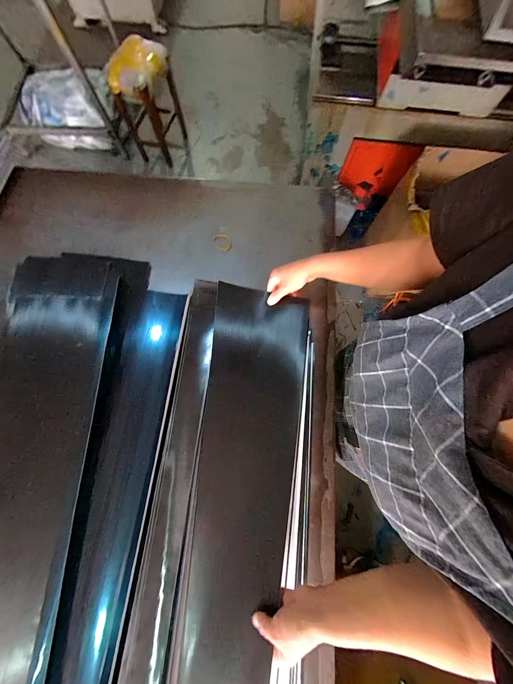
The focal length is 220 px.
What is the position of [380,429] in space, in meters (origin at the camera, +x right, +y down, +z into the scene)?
(0.140, 0.099, 0.253)

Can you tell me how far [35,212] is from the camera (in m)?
0.596

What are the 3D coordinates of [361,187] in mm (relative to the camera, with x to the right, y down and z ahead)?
(646, -950, 1374)

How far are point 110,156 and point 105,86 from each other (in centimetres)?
36.0

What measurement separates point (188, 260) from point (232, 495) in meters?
0.575

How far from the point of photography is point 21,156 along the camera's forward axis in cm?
152.0

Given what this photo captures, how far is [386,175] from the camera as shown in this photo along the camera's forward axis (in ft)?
4.303

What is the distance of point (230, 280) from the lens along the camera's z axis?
1.858 feet

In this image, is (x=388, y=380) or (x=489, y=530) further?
(x=388, y=380)

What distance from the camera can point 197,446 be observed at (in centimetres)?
57.1

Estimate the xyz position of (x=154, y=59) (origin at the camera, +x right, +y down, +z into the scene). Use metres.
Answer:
(-0.570, -1.582, 1.250)

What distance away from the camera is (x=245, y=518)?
1.606ft

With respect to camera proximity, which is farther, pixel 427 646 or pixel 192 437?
pixel 192 437

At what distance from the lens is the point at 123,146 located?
5.009 feet

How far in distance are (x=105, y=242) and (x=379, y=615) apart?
0.844 metres

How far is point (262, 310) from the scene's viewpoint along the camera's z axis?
0.551 m

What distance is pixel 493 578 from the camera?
0.506 feet

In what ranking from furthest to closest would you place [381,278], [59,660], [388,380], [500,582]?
1. [59,660]
2. [381,278]
3. [388,380]
4. [500,582]

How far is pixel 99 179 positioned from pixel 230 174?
1.223 m

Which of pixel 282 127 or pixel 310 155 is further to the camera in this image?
pixel 282 127

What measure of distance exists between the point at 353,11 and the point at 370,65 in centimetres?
67.5

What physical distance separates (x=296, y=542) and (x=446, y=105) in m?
1.640

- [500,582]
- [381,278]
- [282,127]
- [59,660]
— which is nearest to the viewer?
[500,582]
